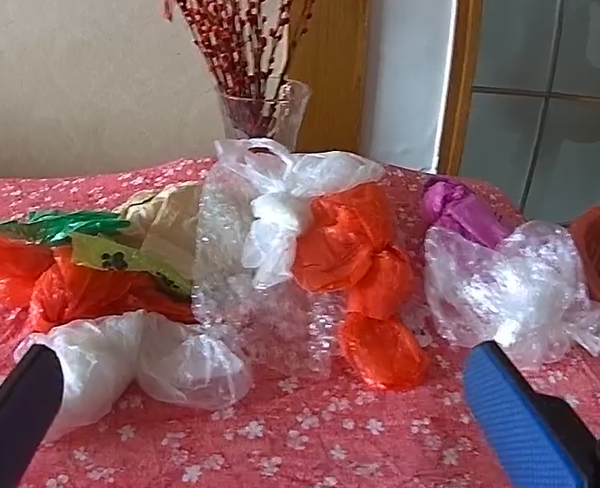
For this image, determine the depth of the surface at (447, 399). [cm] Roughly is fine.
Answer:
The surface at (447, 399) sits about 26 centimeters away.
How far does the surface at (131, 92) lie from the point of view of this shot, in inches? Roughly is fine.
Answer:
Approximately 36 inches.
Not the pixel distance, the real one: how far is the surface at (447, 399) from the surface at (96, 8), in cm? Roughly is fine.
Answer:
Roughly 90 centimeters in a straight line.
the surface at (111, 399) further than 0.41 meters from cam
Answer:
No.
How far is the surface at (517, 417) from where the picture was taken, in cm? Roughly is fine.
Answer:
About 9 centimeters from the camera.
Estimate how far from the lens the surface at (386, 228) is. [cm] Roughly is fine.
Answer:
It's 32 centimeters away.
